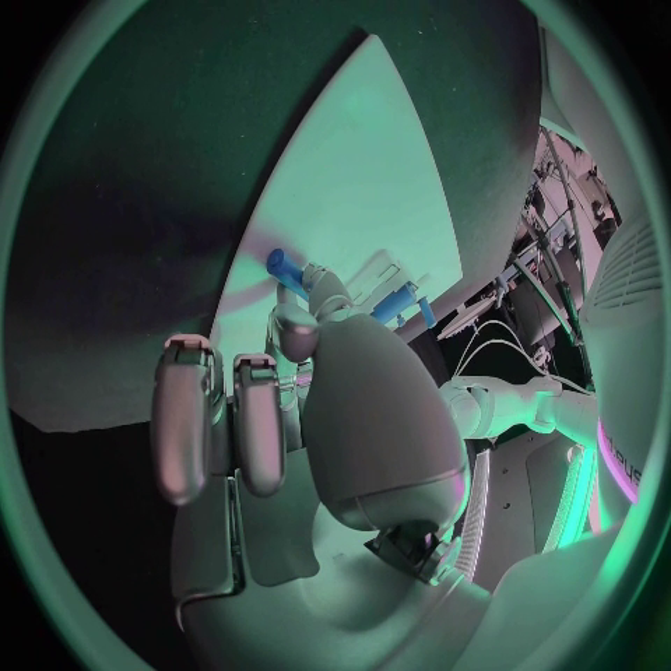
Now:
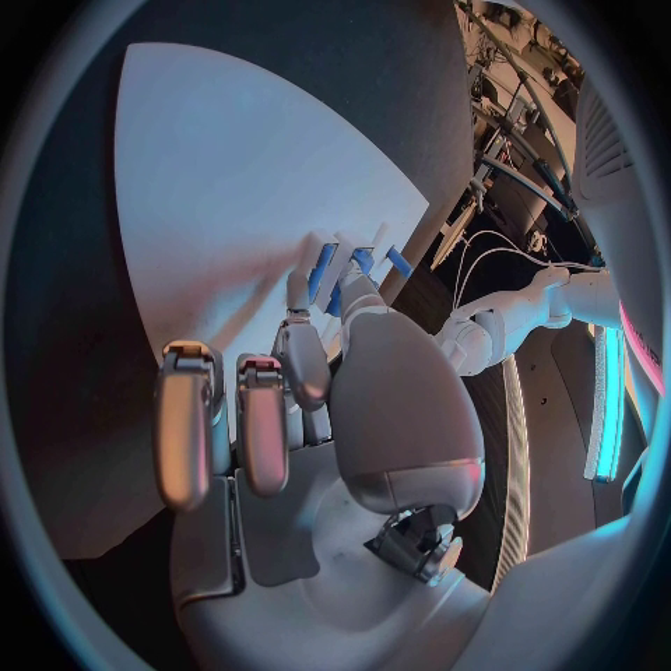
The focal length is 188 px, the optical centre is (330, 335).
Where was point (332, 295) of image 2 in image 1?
[377, 306]
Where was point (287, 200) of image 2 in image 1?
[388, 216]
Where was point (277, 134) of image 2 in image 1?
[407, 170]
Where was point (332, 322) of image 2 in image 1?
hidden
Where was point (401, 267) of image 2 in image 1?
[427, 316]
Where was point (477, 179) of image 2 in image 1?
[503, 277]
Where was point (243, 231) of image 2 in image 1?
[355, 216]
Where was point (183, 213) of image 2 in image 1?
[335, 172]
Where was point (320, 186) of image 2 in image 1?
[409, 220]
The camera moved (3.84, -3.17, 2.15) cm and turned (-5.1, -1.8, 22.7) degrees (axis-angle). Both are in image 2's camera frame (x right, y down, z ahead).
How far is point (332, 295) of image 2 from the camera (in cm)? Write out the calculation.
In image 1: (377, 306)
Lens distortion: too large to triangulate
Depth ≈ 17.2 cm
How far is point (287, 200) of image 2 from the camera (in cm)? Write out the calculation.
In image 1: (388, 216)
Lens distortion: too large to triangulate
Depth ≈ 9.5 cm
